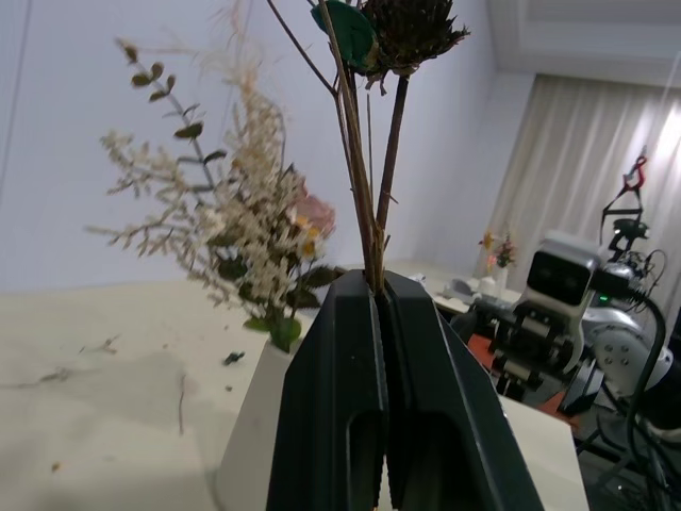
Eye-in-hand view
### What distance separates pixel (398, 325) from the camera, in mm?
71

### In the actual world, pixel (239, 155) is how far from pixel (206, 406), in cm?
32.2

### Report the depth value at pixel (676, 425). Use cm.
35.2

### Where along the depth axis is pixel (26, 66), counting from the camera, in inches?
20.9

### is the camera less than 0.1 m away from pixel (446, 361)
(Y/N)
Y.

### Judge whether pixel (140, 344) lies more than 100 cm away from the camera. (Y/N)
N.

